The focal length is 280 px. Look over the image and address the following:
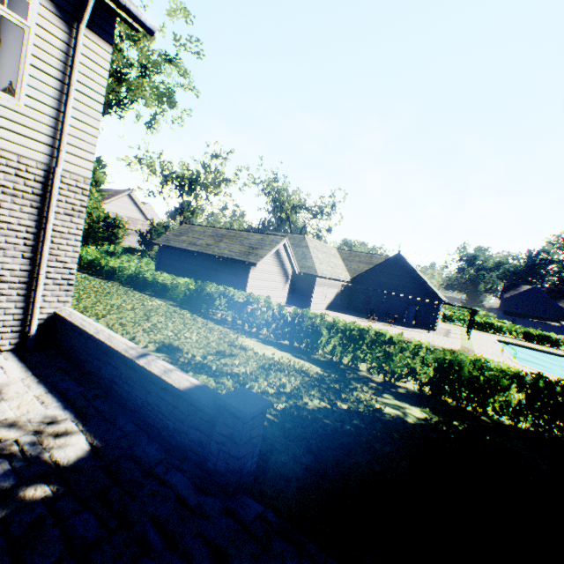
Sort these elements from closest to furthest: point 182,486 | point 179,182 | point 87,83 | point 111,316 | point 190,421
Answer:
1. point 182,486
2. point 190,421
3. point 87,83
4. point 111,316
5. point 179,182

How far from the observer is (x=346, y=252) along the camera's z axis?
40.8 meters

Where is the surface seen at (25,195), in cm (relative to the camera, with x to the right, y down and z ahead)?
(-455, -154, 501)

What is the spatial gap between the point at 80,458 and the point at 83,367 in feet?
7.45

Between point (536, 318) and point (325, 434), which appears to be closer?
point (325, 434)

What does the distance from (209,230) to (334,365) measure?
1680 centimetres

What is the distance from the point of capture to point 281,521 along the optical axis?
286cm

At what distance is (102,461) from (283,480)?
2100 millimetres

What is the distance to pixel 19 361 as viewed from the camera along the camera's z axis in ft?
16.2

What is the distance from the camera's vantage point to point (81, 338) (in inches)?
199

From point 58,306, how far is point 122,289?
12.4 meters

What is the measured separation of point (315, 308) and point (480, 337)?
71.5ft

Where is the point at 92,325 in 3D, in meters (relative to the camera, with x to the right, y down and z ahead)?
(-3.41, 0.78, 5.06)

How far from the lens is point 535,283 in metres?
78.1

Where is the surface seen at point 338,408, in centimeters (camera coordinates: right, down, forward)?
(137, 306, 682)

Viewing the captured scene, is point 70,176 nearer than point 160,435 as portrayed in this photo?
No

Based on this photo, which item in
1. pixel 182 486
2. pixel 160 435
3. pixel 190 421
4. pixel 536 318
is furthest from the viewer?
pixel 536 318

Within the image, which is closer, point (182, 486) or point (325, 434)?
point (182, 486)

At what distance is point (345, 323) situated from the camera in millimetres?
11562

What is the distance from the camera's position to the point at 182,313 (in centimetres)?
1388

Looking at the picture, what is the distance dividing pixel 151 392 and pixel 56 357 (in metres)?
2.88

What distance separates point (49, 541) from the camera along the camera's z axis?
2.26m

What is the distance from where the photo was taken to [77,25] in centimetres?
514
